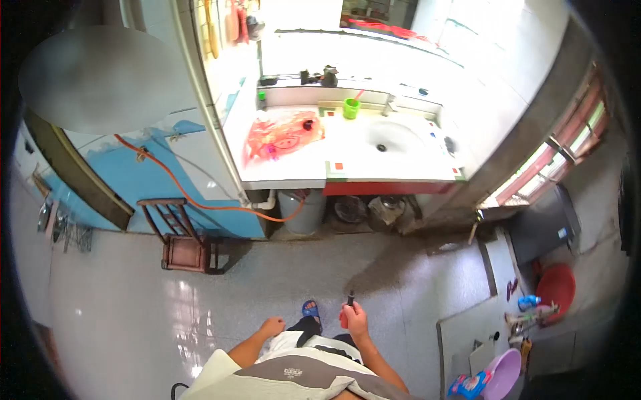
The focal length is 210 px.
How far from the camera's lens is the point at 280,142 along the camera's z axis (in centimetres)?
86.0

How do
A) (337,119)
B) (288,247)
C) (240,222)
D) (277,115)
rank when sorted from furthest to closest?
(288,247), (240,222), (337,119), (277,115)

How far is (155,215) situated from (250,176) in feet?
2.18

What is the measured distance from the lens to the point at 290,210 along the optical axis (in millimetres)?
1181

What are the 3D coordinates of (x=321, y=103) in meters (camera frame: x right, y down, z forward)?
(-0.006, -0.550, 1.029)

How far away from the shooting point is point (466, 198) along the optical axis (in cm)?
112.5

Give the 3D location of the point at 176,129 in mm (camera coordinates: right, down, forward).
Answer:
(-474, -243, 506)

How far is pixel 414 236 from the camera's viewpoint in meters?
1.48

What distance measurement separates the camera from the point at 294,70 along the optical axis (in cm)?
90.0

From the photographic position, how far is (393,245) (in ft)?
4.88

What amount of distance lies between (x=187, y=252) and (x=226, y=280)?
34.5cm

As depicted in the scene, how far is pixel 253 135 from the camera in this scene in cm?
80.3

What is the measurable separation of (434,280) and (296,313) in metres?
1.07

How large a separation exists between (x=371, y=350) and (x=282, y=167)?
2.418 ft

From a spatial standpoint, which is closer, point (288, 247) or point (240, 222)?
point (240, 222)

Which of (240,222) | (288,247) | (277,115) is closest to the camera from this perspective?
(277,115)

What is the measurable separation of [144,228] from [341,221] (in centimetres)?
136.8

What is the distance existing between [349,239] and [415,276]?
0.60 meters

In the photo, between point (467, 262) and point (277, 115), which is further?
point (467, 262)

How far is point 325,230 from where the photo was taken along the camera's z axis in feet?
4.62

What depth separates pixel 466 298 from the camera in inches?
49.57

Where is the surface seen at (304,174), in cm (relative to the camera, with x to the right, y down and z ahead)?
(-7.5, -12.2, 84.1)

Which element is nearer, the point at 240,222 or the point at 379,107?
the point at 379,107
